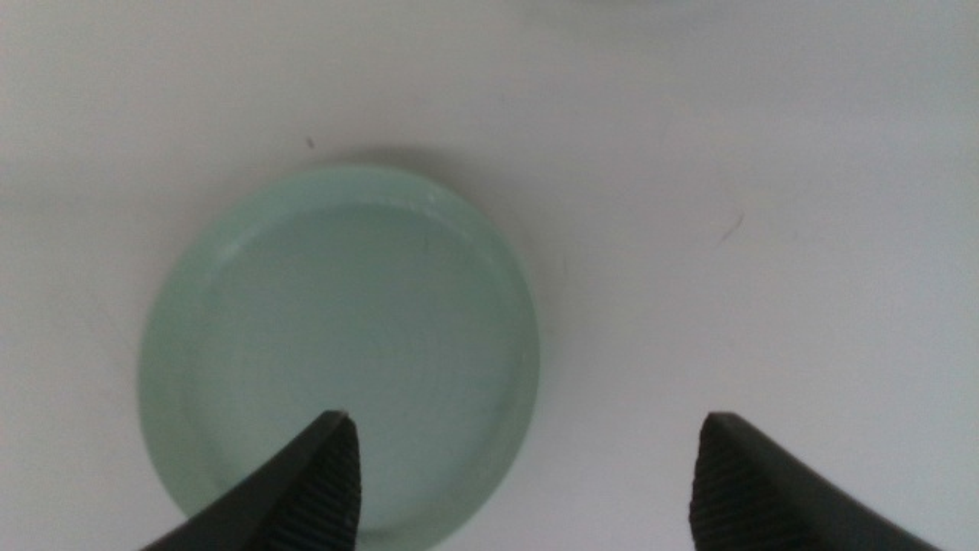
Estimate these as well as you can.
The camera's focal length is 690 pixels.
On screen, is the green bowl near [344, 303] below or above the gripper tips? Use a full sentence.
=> The green bowl near [344, 303] appears above the gripper tips in the photo.
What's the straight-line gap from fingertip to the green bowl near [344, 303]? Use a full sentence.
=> The distance separating the green bowl near [344, 303] from the fingertips is 22.3 centimetres.
